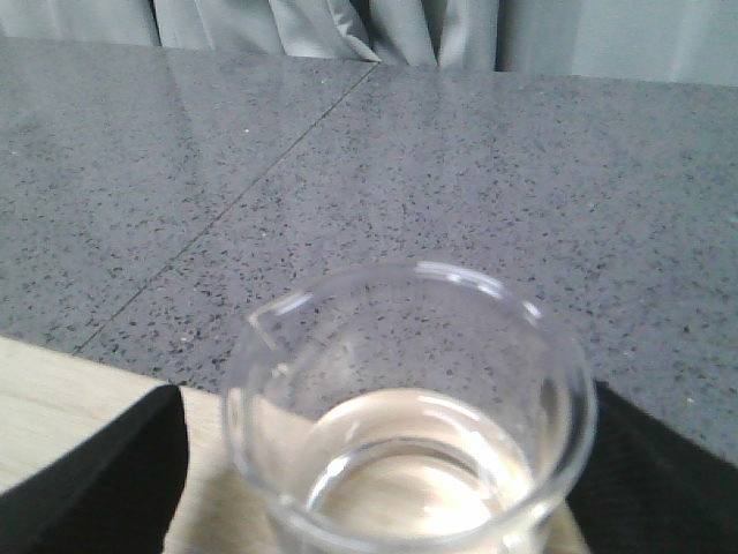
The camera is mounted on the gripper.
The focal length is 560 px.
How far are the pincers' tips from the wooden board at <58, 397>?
0.09 m

